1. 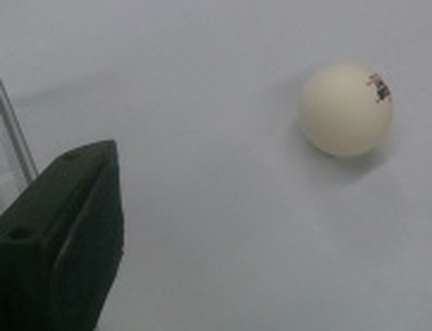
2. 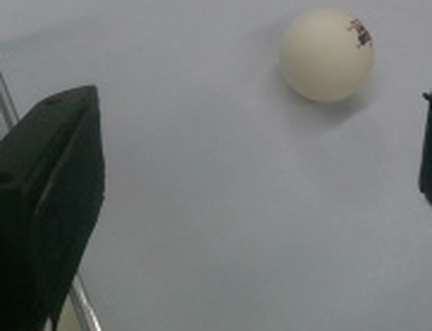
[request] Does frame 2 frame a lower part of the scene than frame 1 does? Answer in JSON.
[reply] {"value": "yes"}
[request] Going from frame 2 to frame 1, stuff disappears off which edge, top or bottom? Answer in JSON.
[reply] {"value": "bottom"}
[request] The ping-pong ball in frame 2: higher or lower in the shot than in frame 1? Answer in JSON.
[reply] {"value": "higher"}
